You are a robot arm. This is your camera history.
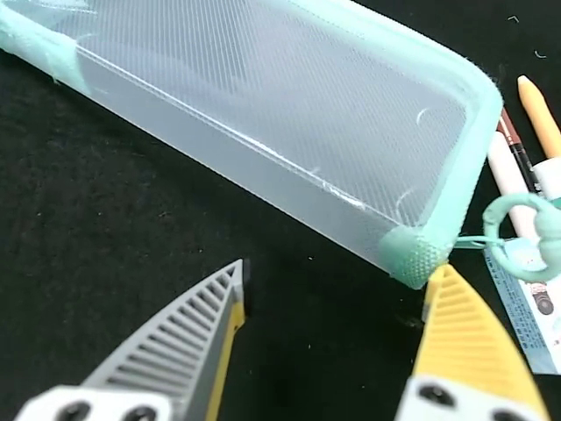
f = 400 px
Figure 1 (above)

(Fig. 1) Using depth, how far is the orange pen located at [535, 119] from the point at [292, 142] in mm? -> 157
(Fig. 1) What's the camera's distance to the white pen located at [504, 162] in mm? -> 212
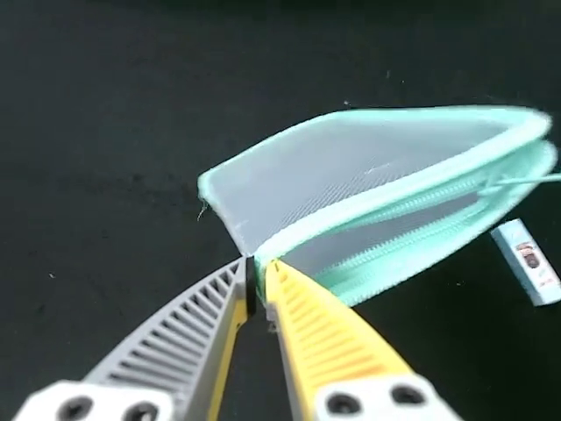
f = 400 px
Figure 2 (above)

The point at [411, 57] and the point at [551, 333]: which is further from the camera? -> point at [411, 57]
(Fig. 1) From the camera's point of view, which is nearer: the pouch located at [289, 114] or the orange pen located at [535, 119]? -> pouch
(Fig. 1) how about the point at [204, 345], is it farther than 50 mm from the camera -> yes
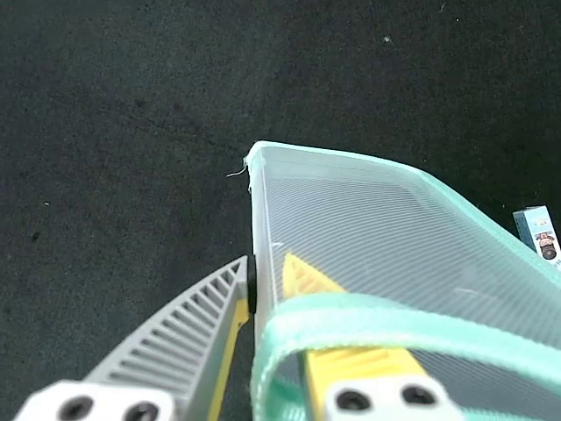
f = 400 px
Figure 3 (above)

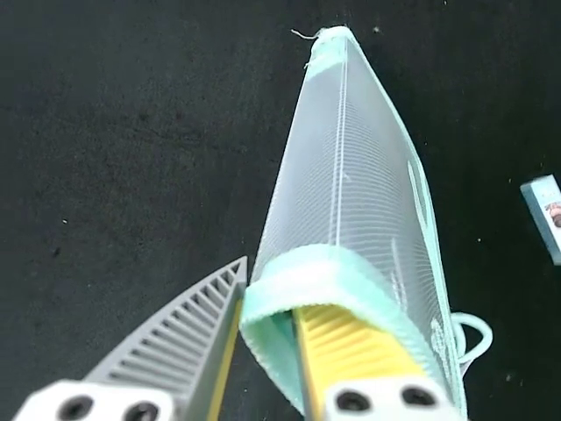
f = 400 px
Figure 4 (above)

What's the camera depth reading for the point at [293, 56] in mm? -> 305
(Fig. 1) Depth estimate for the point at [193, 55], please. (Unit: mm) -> 200
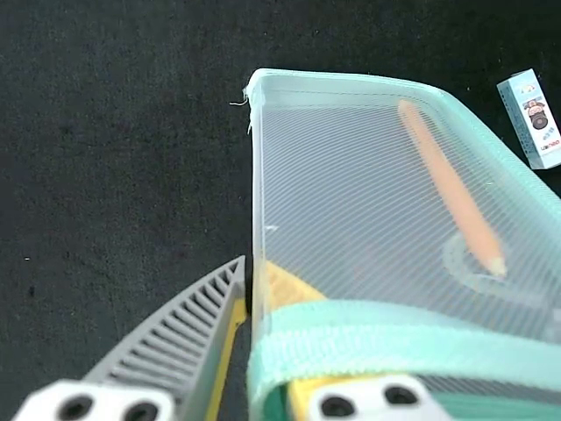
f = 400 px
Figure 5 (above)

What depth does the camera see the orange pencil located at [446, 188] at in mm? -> 212
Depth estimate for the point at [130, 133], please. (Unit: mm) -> 282
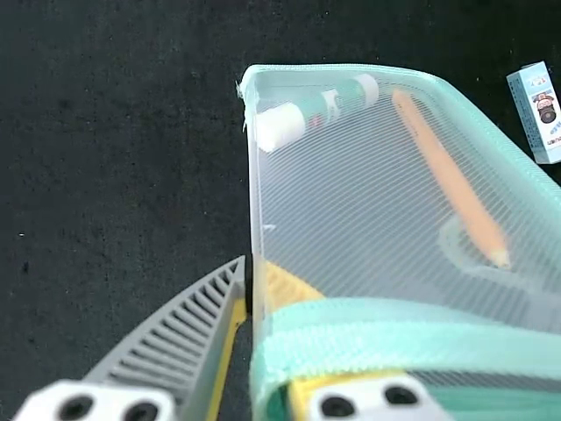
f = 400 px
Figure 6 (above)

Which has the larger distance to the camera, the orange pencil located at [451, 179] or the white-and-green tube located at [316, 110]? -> white-and-green tube
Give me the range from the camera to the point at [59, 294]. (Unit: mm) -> 291
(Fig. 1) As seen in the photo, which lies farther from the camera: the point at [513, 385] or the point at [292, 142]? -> point at [292, 142]
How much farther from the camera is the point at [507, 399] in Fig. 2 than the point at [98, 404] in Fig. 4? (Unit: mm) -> 193
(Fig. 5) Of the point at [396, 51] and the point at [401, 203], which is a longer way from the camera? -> point at [396, 51]
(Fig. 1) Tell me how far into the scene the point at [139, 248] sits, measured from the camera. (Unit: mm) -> 166
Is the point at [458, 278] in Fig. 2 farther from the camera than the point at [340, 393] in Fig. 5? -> yes
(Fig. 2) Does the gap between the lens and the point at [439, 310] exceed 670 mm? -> no
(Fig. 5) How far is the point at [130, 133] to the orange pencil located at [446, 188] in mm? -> 209
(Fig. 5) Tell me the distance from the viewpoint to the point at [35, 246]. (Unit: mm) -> 293
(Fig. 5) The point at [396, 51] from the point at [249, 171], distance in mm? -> 125
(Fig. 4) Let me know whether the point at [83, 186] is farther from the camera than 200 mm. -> yes
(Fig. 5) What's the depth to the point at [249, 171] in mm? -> 276
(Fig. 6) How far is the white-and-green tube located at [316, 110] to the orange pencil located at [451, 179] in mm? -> 91
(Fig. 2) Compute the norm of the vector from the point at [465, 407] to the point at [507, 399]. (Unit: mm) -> 29
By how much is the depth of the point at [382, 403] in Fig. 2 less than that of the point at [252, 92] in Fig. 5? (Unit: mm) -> 196
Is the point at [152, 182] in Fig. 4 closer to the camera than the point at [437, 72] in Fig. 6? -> no
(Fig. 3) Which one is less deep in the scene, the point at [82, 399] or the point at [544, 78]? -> point at [82, 399]
